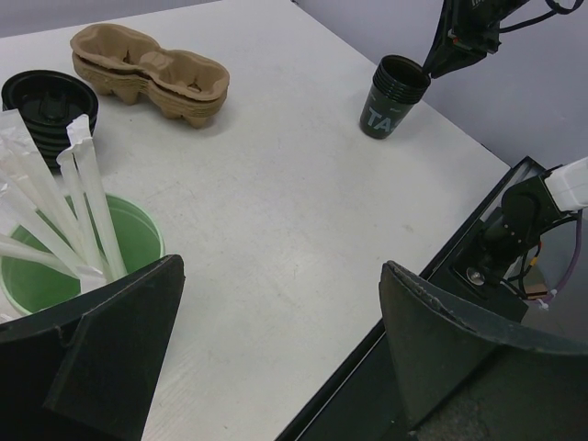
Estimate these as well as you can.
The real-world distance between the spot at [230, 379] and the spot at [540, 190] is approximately 17.5 inches.
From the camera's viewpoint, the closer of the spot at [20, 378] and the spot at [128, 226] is the spot at [20, 378].
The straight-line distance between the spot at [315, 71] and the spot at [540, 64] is 16.5 inches.
